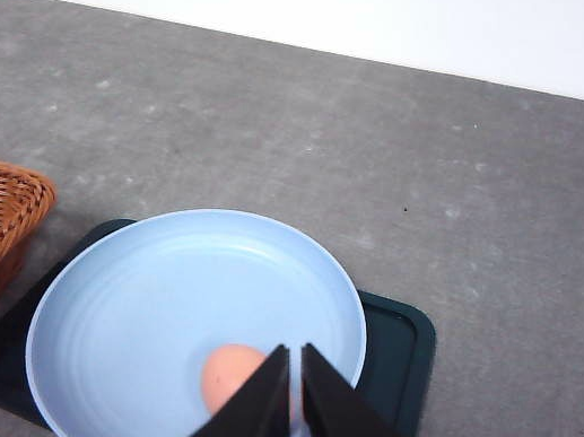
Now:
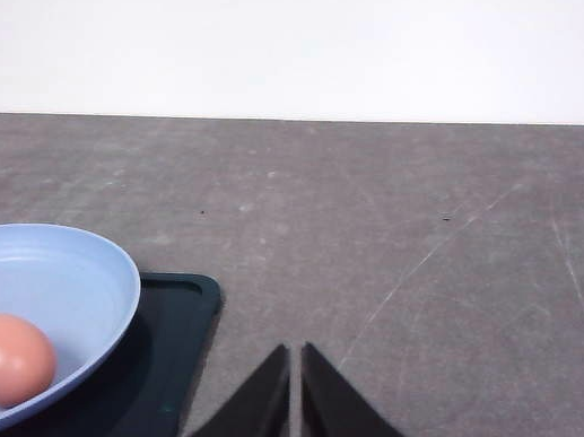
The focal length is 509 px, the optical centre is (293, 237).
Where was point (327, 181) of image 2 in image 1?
[545, 189]
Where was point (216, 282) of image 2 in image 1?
[431, 323]
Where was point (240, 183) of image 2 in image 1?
[444, 174]
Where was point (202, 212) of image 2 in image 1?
[406, 210]
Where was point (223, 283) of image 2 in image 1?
[434, 320]
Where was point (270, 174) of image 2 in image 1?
[478, 166]
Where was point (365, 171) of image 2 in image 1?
out of view
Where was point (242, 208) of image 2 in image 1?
[448, 212]
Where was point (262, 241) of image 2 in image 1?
[473, 267]
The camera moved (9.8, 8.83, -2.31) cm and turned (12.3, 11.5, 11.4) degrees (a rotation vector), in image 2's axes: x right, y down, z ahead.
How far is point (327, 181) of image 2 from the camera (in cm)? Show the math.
Same point in image 1: (545, 189)
Lens distortion: small
Without the rotation = (545, 189) rotated by (-12.3, -11.5, -11.4) degrees = (424, 262)
Shift in x = 424 - 327 = 97 px
Pixels from centre = 424 - 293 = 131 px
Depth = (focal length * move right - pixels from centre * move ahead) / shift = (509 * 9.8 - 131 * (-2.31)) / 97 = (4988.2 - (-302.61)) / 97 = 5290.81 / 97 = 54.5 cm
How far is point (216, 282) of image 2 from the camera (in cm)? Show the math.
Same point in image 1: (431, 323)
Lens distortion: small
Without the rotation = (431, 323) rotated by (-12.3, -11.5, -11.4) degrees = (356, 415)
Shift in x = 356 - 216 = 140 px
Pixels from centre = 356 - 293 = 63 px
Depth = (focal length * move right - pixels from centre * move ahead) / shift = (509 * 9.8 - 63 * (-2.31)) / 140 = (4988.2 - (-145.53)) / 140 = 5133.73 / 140 = 36.7 cm
